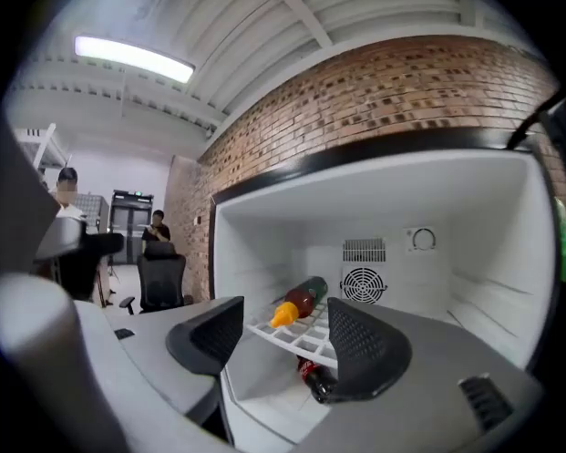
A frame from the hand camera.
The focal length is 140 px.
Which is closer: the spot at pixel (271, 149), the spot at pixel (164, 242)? the spot at pixel (271, 149)
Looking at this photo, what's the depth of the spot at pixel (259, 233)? approx. 270 millimetres
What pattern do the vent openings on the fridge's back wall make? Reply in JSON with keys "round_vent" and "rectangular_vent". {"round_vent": "concentric rings of slots", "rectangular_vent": "parallel slits"}
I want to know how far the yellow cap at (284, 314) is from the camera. approx. 178 millimetres
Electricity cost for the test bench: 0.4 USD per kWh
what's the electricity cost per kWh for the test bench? 0.4 USD
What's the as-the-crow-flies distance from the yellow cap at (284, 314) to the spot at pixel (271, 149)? approx. 954 millimetres
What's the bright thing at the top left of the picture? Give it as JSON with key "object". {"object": "ceiling light"}
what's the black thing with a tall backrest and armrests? an office chair
